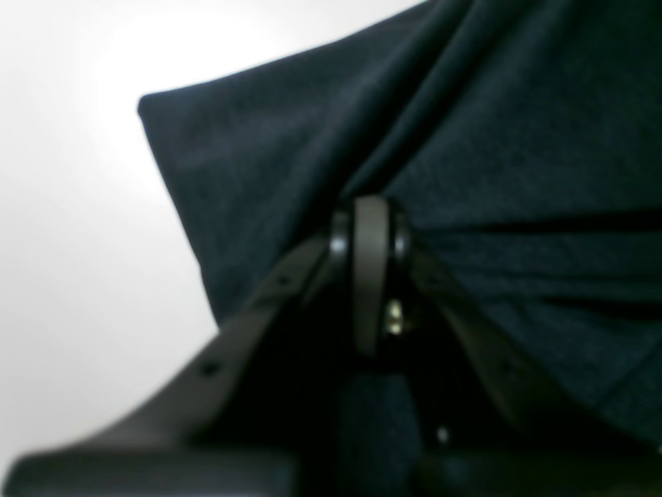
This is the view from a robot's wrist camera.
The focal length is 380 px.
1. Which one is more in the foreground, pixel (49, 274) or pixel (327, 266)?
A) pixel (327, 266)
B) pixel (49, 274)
A)
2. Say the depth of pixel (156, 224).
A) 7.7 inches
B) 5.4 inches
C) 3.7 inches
B)
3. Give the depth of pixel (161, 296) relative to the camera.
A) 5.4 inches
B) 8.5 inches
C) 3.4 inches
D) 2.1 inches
A)
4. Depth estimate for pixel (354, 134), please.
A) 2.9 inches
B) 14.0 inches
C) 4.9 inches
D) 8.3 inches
C)
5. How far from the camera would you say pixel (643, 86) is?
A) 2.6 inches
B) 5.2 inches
B)
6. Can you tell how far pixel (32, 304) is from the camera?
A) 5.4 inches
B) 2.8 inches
A)
